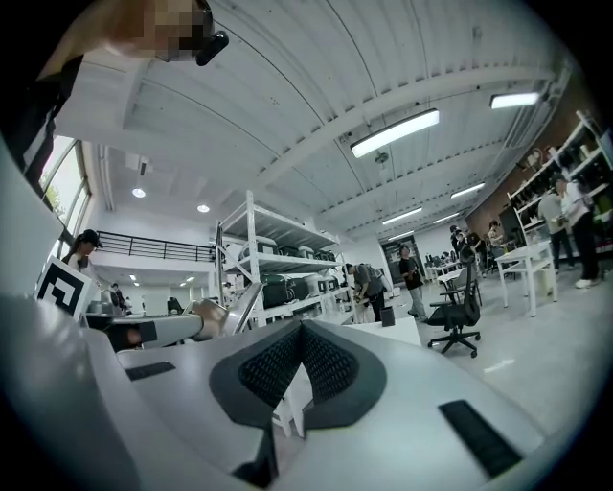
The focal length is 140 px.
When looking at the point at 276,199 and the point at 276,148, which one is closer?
the point at 276,148

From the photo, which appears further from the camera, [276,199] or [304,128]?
[276,199]

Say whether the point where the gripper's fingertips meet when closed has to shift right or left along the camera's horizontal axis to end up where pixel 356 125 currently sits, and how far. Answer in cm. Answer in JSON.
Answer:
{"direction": "right", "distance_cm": 56.5}

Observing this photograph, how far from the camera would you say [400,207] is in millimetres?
3786

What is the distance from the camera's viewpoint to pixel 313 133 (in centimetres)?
146.9

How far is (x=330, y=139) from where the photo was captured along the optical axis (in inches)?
54.74

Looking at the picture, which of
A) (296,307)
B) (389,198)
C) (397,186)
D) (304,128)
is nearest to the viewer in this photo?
(296,307)

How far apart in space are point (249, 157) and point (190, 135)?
779 mm

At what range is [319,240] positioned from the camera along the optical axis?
2260 mm

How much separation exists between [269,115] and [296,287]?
1838mm

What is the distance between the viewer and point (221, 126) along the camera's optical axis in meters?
1.152

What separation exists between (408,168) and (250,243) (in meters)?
3.070

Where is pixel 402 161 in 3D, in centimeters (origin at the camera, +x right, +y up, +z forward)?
(174.4, 154.4, 205.4)

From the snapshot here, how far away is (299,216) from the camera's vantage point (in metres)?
2.892

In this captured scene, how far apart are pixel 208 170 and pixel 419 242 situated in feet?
20.363

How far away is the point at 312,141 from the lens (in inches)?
58.78

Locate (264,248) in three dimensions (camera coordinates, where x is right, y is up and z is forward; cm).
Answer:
(-35.4, -0.4, 125.9)

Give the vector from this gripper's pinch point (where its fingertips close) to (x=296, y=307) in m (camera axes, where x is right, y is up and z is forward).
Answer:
(-0.060, -0.436, 1.043)

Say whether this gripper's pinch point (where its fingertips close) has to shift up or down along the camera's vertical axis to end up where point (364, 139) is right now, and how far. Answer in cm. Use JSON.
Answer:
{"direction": "up", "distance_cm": 125.5}

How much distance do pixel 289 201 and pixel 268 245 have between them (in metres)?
1.574

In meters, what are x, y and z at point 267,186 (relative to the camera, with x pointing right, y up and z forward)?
(-0.605, 1.016, 2.227)

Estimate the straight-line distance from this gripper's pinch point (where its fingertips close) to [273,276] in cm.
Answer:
116.3

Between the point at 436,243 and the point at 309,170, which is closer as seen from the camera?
the point at 309,170

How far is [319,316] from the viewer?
225.2 centimetres

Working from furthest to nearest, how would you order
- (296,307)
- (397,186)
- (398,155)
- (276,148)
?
(397,186), (398,155), (276,148), (296,307)

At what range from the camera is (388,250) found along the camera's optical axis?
15.194ft

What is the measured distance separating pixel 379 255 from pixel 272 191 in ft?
12.608
